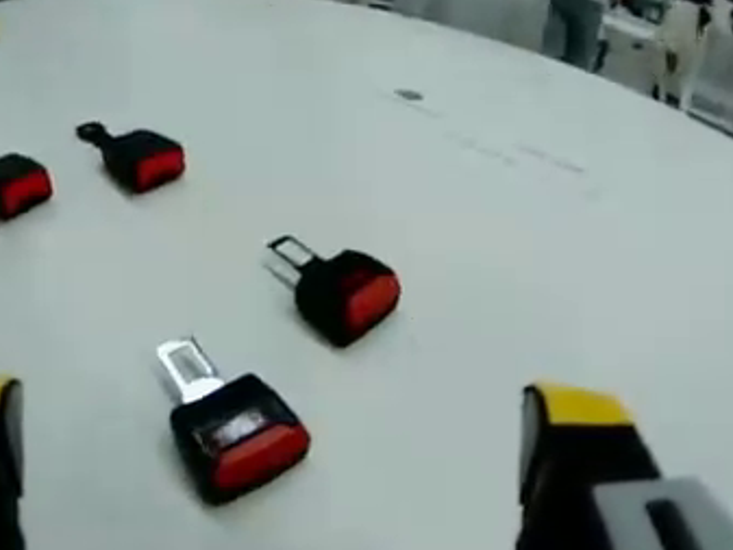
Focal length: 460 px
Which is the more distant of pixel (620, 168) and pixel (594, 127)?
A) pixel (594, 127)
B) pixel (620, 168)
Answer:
A)
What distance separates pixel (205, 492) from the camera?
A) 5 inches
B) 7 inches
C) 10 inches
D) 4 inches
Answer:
B)
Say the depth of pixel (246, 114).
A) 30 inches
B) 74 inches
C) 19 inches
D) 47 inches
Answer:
C)
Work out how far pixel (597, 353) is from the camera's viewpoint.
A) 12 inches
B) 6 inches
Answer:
A)
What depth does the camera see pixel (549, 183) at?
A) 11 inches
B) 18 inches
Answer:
B)
